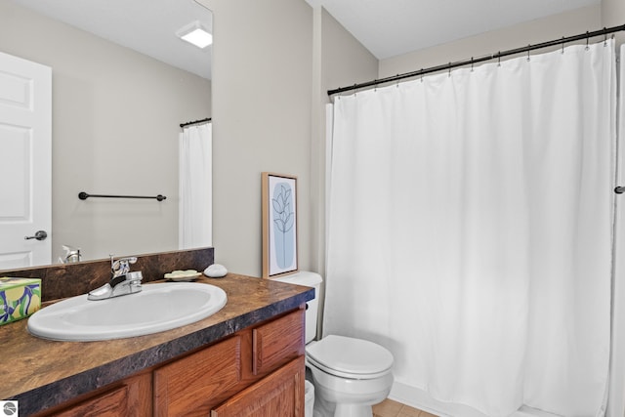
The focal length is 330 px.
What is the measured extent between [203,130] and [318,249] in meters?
1.12

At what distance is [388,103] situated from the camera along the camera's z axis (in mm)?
2070

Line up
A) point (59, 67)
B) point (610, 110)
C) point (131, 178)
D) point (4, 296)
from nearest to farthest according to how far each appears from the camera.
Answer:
point (4, 296), point (59, 67), point (131, 178), point (610, 110)

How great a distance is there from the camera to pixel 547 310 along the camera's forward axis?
166 centimetres

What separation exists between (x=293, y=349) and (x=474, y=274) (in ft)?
3.89

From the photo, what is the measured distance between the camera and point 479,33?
255 cm

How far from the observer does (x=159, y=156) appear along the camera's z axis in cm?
132

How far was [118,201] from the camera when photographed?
3.92 feet

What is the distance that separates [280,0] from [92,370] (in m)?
2.04

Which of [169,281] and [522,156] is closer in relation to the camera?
[169,281]

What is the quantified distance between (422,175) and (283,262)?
97 centimetres

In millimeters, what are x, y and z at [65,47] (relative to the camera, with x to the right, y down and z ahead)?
(-778, -508, 1045)

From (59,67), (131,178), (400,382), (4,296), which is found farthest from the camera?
(400,382)

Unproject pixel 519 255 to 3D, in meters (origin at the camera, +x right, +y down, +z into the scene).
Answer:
(1.06, 0.24, 1.70)

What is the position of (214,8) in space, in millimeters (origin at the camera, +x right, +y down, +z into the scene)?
(-452, -922, 1526)

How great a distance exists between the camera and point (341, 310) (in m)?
2.21

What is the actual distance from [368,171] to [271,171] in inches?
25.1

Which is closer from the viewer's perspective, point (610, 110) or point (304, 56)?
point (610, 110)

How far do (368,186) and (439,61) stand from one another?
142cm

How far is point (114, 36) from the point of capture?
117 cm

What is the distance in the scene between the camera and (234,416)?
0.88 m

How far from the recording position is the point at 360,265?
215 cm

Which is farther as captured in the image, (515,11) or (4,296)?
(515,11)
